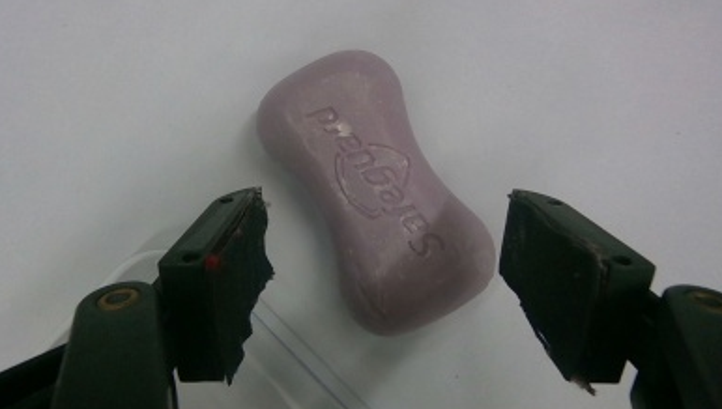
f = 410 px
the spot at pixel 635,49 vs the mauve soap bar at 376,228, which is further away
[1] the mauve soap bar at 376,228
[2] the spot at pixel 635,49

2

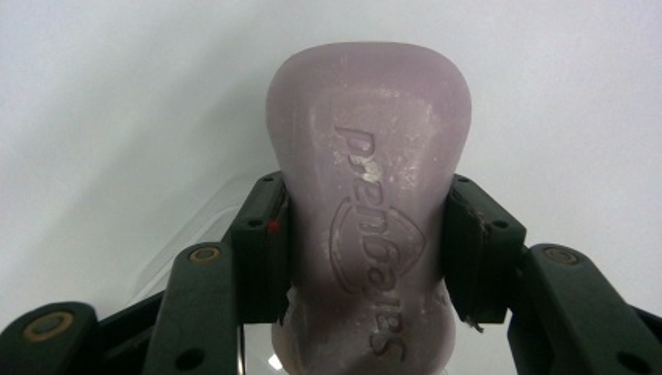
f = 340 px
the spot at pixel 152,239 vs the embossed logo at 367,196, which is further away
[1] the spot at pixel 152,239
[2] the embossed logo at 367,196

1

